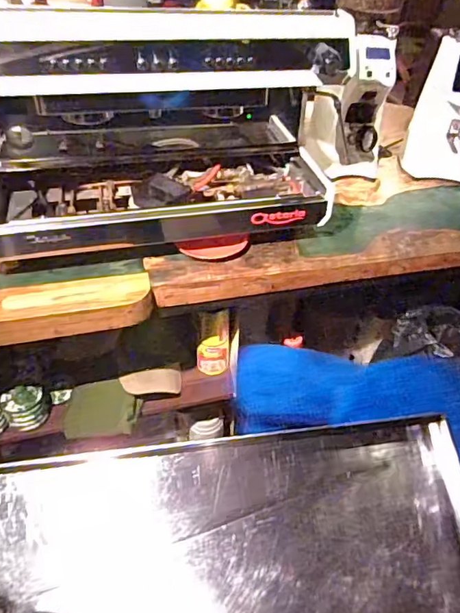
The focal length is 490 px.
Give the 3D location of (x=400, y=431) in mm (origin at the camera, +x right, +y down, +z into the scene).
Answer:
(136, 99, 386)

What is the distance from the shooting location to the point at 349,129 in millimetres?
1206

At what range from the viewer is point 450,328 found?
1131 millimetres

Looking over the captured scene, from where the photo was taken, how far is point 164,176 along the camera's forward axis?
1.063 metres

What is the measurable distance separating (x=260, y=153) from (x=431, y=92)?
0.489 meters

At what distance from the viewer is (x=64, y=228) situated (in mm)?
982

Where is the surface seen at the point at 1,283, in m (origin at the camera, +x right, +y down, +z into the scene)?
(-0.436, -0.045, 0.971)

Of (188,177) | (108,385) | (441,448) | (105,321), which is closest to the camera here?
(441,448)

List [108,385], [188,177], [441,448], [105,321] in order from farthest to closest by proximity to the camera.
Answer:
[108,385] > [188,177] > [105,321] > [441,448]

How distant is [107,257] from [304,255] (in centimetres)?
41.7

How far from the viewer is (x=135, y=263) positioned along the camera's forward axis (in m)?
1.043

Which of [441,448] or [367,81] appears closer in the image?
[441,448]

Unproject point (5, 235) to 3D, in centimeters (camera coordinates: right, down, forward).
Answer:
(-40.9, -13.2, 92.1)

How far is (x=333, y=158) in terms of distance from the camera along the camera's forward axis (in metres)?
1.257

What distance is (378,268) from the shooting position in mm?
1067

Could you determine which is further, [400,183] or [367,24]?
[400,183]

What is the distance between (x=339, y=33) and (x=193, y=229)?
1.538 feet

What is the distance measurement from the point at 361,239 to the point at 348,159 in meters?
0.282

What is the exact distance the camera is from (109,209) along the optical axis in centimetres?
102.4

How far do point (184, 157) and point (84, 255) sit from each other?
382mm

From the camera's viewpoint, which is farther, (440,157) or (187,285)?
(440,157)

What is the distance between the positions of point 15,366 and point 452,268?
41.66 inches

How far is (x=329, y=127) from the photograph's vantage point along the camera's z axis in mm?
1218
